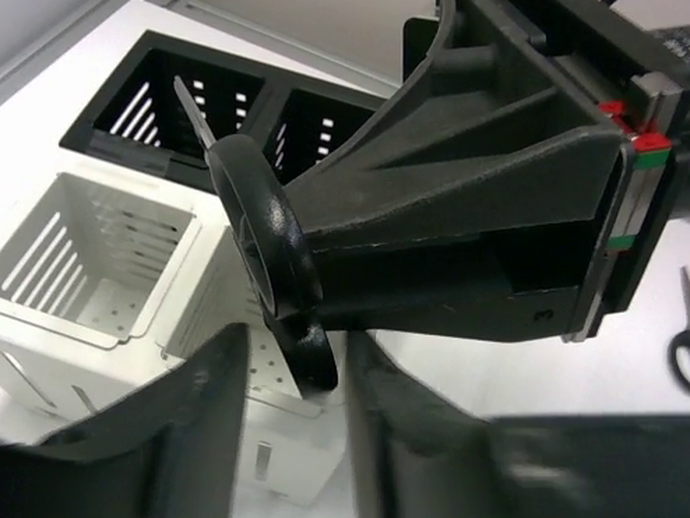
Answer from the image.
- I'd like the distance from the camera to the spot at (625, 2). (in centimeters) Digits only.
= 48.8
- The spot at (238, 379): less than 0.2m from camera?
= yes
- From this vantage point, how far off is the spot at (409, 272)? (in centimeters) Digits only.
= 13.5
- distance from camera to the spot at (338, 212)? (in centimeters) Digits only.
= 12.0
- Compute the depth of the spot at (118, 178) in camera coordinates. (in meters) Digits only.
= 0.272
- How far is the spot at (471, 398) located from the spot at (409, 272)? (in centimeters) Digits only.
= 26.9
